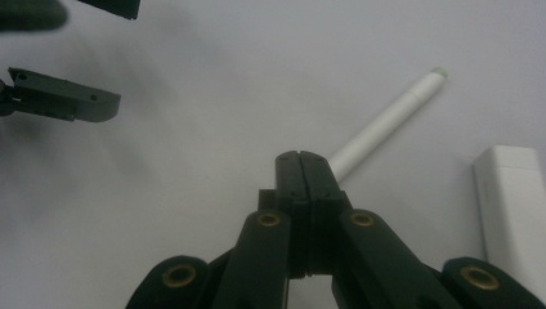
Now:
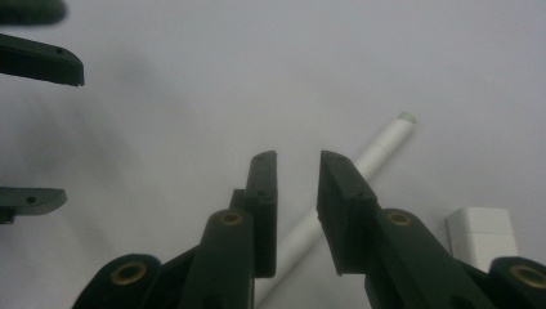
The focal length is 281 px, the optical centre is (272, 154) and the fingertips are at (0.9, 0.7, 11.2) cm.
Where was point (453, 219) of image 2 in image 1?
[481, 161]
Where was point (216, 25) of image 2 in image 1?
out of view
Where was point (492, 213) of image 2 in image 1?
[519, 152]
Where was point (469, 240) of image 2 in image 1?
[497, 173]
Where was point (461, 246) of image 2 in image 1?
[489, 182]
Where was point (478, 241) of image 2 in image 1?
[506, 174]
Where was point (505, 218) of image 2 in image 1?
[532, 156]
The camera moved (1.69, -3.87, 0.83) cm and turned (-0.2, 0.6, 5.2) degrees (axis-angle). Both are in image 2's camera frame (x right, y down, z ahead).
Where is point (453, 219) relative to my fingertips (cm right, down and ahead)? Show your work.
Same point in image 1: (481, 161)
Lens distortion: small
Corrected for the turn = (481, 161) rotated by (0.2, -0.6, -5.2) degrees = (476, 141)
Shift in y = 141 - 219 = -78 px
Pixels from centre = 141 - 154 = -13 px
Depth = (focal length * move down - pixels from centre * move ahead) / shift = (281 * (-3.87) - (-13) * 0.83) / (-78) = (-1087.47 - (-10.79)) / (-78) = -1076.68 / (-78) = 13.8 cm
Right of the camera = (x - centre x) * depth / focal length = (453 - 272) * 13.8 / 281 = 8.9 cm
Down from the camera = (y - centre y) * depth / focal length = (219 - 154) * 13.8 / 281 = 3.2 cm
From the fingertips = (right, down, depth) - fingertips = (8.9, 3.2, 13.8) - (0.9, 0.7, 11.2) = (8.0, 2.5, 2.6) cm
If I closed now, would that point be between the fingertips? no
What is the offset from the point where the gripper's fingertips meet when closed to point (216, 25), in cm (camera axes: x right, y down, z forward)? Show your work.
Same point in image 1: out of view, so can't triangulate
Depth by eye ~ 22.6 cm
Right of the camera = (x - centre x) * depth / focal length = (216 - 272) * 22.6 / 281 = -4.5 cm
Down from the camera = (y - centre y) * depth / focal length = (25 - 154) * 22.6 / 281 = -10.4 cm
From the fingertips = (right, down, depth) - fingertips = (-4.5, -10.4, 22.6) - (0.9, 0.7, 11.2) = (-5.4, -11.1, 11.4) cm
If I closed now, would that point be between the fingertips? no
